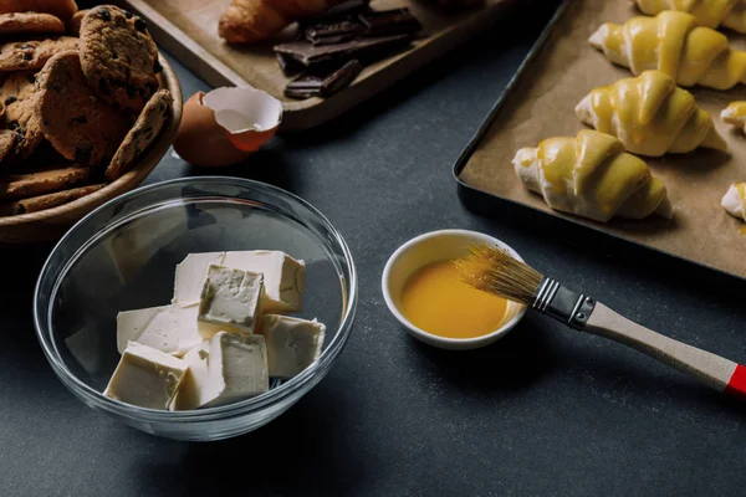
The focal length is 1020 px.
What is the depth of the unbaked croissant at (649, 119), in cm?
72.4
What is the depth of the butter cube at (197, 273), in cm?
59.9
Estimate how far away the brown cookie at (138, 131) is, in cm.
63.6
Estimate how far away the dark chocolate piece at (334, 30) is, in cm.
81.2
